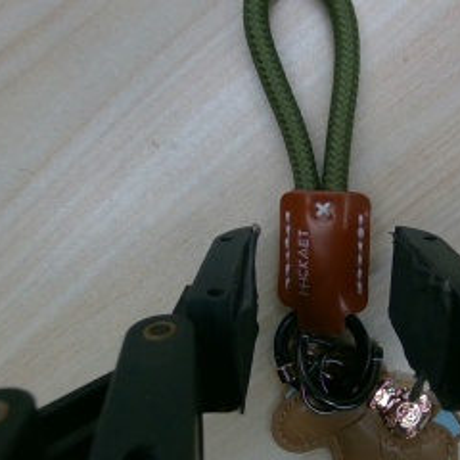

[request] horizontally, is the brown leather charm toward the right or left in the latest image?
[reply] right
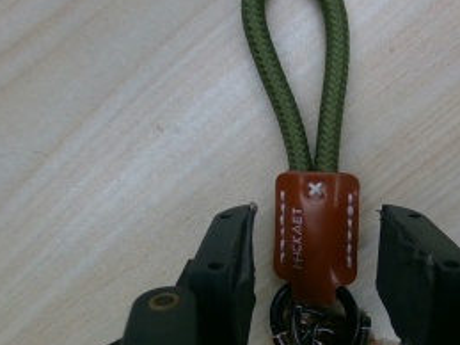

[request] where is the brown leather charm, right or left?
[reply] right
